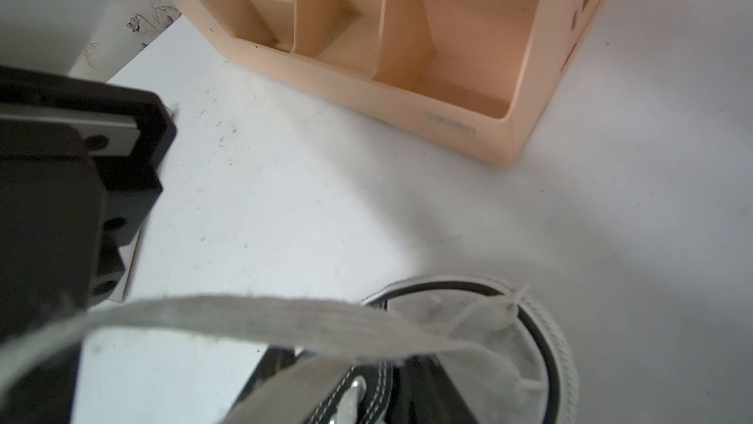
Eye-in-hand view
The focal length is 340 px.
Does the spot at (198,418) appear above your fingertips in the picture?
No
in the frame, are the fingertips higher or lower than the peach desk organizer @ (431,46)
Lower
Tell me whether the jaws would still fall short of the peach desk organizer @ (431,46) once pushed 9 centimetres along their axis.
Yes
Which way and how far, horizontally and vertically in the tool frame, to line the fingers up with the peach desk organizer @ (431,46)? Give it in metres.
0.060 metres to the right / 0.051 metres up
